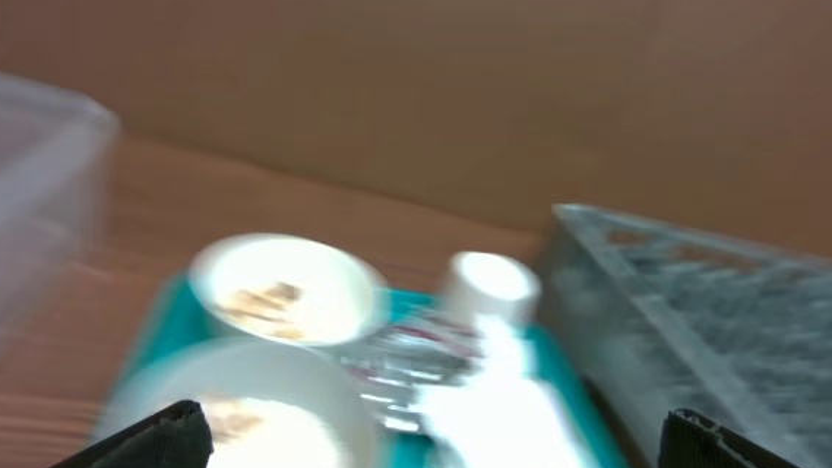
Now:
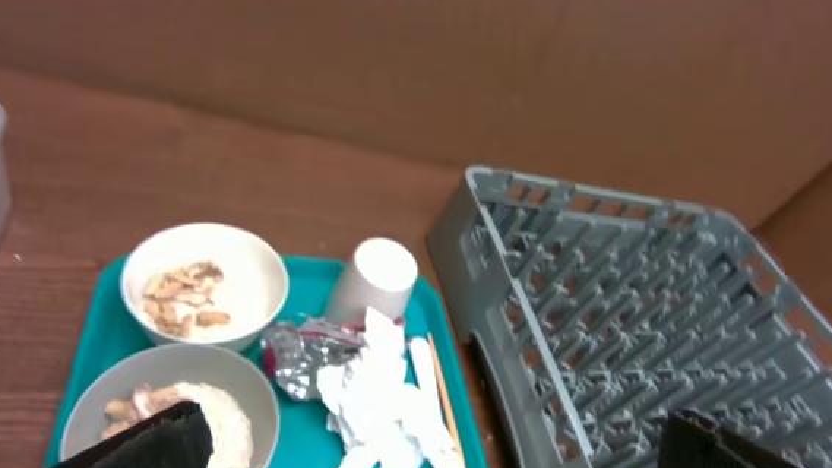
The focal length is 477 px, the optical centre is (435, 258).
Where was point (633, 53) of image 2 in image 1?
[712, 105]
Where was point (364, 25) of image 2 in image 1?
[445, 81]
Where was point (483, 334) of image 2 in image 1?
[600, 373]
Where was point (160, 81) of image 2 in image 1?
[246, 140]
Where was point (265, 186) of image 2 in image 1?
[343, 231]
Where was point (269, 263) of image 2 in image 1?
[356, 281]
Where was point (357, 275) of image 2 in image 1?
[460, 284]
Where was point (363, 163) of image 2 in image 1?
[439, 222]
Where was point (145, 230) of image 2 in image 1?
hidden
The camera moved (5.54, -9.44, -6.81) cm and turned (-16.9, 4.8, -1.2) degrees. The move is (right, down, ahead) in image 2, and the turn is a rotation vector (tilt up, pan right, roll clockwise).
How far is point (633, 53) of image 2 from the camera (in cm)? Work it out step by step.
Match in image 1: (712, 105)
Lens distortion: small
With the camera's turn undone = (712, 105) rotated by (16.9, -4.8, 1.2) degrees = (702, -53)
Disparity in y = -53 - 53 = -106 px
Pixels from centre = -53 - 258 = -311 px
Depth = (focal length · move down - pixels from centre · move ahead) / disparity = (477 · (-9.44) - (-311) · (-6.81)) / (-106) = (-4502.88 - 2117.91) / (-106) = -6620.79 / (-106) = 62.5 cm
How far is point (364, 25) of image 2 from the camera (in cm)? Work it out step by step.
Match in image 1: (445, 81)
Lens distortion: small
With the camera's turn undone = (445, 81) rotated by (16.9, -4.8, 1.2) degrees = (409, -105)
Disparity in y = -105 - 25 = -130 px
Pixels from centre = -105 - 258 = -363 px
Depth = (focal length · move down - pixels from centre · move ahead) / disparity = (477 · (-9.44) - (-363) · (-6.81)) / (-130) = (-4502.88 - 2472.03) / (-130) = -6974.91 / (-130) = 53.7 cm
